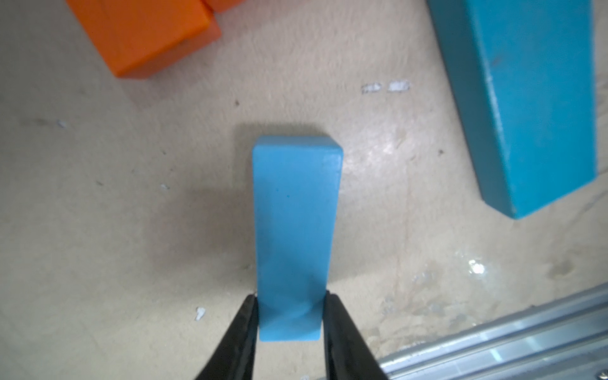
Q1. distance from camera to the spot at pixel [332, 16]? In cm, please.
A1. Around 6.2 cm.

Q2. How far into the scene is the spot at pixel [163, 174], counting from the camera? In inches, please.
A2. The depth is 3.0 in.

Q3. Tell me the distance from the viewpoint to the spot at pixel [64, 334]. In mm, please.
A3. Roughly 104 mm from the viewpoint.

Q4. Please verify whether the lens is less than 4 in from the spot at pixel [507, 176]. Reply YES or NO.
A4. YES

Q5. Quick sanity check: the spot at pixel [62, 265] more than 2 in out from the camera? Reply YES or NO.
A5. YES

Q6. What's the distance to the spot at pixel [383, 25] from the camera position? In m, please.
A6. Close to 0.063 m.

